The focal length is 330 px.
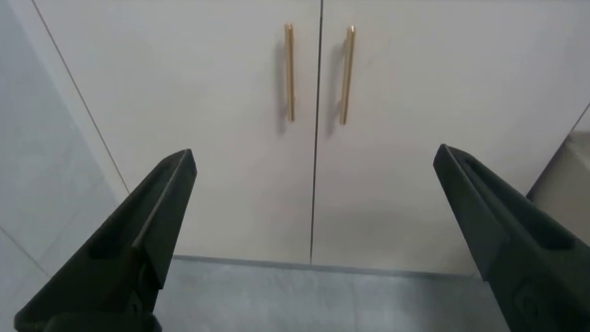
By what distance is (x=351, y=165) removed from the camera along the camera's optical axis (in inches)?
21.69

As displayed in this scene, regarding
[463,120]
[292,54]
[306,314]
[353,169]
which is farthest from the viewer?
[306,314]

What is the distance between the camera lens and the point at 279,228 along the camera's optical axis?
68.8 centimetres

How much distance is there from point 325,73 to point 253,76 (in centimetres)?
10.1

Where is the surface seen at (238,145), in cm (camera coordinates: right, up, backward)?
(-9.5, 3.5, -53.9)

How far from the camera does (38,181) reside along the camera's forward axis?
0.479m

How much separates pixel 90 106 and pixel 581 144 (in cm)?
76.8

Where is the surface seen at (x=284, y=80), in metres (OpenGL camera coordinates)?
(-0.015, 0.119, -0.451)

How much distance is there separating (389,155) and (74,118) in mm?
525

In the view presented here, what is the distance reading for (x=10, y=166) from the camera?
1.432 feet

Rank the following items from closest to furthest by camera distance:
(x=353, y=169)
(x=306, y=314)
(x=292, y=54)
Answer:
(x=292, y=54), (x=353, y=169), (x=306, y=314)

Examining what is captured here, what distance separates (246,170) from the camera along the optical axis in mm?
580

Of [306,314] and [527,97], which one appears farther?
[306,314]

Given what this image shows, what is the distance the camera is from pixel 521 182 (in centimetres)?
54.6

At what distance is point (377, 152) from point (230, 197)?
0.294 m

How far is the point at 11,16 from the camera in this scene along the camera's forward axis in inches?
16.62

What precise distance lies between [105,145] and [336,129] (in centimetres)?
40.5

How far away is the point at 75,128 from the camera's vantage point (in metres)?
0.536

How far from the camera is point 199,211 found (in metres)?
0.670

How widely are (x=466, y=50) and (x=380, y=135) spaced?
16.0cm

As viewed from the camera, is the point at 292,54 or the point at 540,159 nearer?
the point at 292,54

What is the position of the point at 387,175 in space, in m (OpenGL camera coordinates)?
(0.160, -0.018, -0.560)

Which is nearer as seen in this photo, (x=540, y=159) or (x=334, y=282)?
(x=540, y=159)
